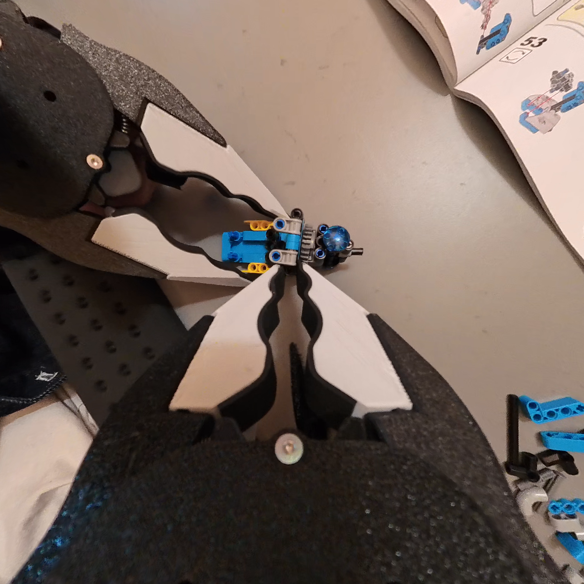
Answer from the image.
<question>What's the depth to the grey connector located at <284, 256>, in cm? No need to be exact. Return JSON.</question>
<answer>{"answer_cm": 14}</answer>
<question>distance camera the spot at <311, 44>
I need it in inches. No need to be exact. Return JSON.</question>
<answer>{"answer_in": 7}</answer>
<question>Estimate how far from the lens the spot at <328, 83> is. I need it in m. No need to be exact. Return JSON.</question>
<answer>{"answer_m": 0.18}</answer>
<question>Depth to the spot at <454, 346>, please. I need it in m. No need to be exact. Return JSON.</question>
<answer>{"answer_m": 0.17}</answer>
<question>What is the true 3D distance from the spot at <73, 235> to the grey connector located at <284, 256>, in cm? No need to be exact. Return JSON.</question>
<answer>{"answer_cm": 11}</answer>
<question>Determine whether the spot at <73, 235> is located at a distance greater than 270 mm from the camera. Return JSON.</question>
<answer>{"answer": false}</answer>
